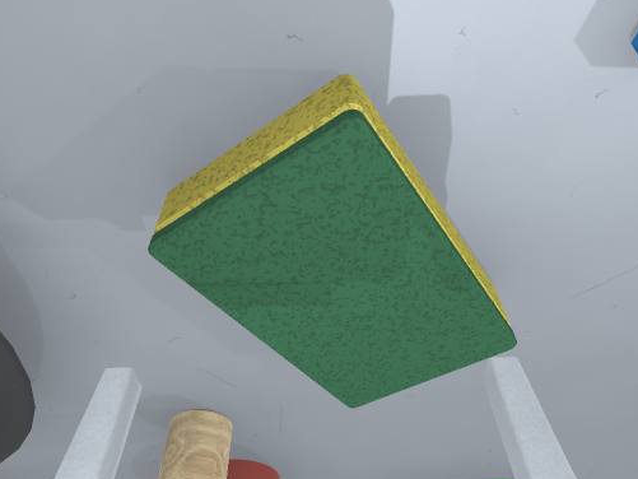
Estimate the camera's range to the sponge near 334,251. No need to be exact.
Answer:
12 centimeters
What distance is the point at 473,23 from the camera at? No need to be exact.
Answer:
11 centimeters
Using depth, how far is the point at 479,342 from the sponge near 334,251? No need to be exact.
Answer:
6 centimeters
Depth of the point at 464,451 from the viewer? No need to be exact.
Answer:
26 centimeters
Give me the range from the camera to the point at 494,452. No need to be exact.
Answer:
26 centimeters
Which is farther away in this picture, the point at 310,268 or the point at 479,342?
Answer:
the point at 479,342
Is the point at 535,269 out past 9 centimeters from the camera? Answer yes or no.
Answer:
yes
